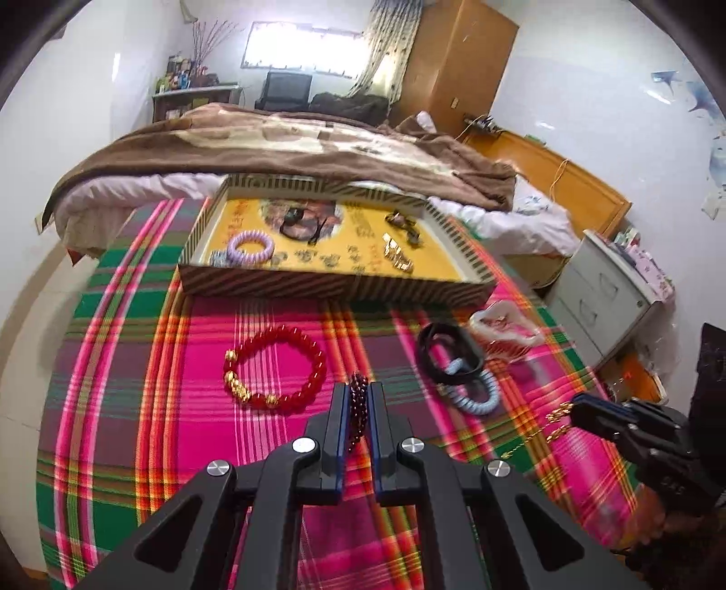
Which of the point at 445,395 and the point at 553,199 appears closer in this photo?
the point at 445,395

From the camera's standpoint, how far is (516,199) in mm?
1068

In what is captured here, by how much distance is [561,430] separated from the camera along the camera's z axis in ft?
0.480

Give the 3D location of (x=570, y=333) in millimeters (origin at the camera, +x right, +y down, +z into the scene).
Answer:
(849, 62, 893)

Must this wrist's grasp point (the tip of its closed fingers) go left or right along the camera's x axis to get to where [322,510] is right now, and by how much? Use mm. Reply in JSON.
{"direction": "left", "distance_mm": 21}

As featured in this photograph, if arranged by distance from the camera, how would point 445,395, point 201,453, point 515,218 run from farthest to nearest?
point 515,218 > point 445,395 > point 201,453

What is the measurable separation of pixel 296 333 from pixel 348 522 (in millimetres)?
141

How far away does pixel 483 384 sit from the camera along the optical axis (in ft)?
0.744

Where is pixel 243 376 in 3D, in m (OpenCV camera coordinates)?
(-0.081, 0.041, 0.180)

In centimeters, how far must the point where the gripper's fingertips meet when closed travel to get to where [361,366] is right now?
8.2

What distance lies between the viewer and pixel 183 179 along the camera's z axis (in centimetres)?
47.1

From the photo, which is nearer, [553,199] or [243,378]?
[243,378]

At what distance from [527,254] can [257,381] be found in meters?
0.993

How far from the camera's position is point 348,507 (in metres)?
0.136

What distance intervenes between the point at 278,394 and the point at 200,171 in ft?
1.978

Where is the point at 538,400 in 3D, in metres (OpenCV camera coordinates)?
(0.178, 0.082, 0.227)

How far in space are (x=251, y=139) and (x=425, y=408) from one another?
959mm

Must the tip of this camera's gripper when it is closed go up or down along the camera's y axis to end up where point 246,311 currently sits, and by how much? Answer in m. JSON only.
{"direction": "up", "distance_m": 0.040}

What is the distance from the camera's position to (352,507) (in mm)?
136

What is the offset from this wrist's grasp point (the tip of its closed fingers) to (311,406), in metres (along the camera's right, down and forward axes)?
(-0.032, 0.024, 0.048)

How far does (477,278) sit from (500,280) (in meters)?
0.083

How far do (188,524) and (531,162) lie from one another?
1999mm

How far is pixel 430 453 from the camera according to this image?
0.073m

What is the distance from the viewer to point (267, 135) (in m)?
0.818

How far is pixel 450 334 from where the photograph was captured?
24.6 centimetres

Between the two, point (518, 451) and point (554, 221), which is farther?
point (554, 221)

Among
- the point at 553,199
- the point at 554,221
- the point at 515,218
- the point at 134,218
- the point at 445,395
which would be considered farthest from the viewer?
the point at 553,199
